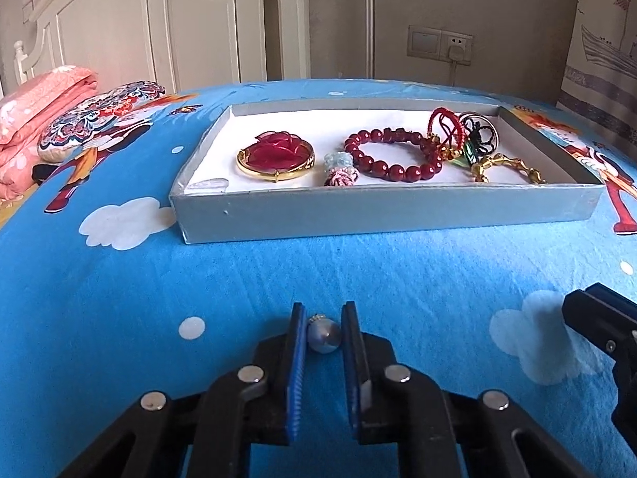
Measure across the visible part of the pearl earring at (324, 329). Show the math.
Real size ≈ 1.6 cm
Endpoints: (324, 314), (324, 354)
Size in the image = 354 − 314 = 40 px
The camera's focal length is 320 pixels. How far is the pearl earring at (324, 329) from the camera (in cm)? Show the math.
Distance from the camera = focal length × real size ÷ size in the image = 320 × 1.6 ÷ 40 = 12.8 cm
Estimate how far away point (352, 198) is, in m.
0.160
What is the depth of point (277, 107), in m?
0.289
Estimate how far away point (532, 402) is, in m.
0.095
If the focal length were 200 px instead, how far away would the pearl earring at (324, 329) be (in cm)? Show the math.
Distance from the camera = focal length × real size ÷ size in the image = 200 × 1.6 ÷ 40 = 8.0 cm
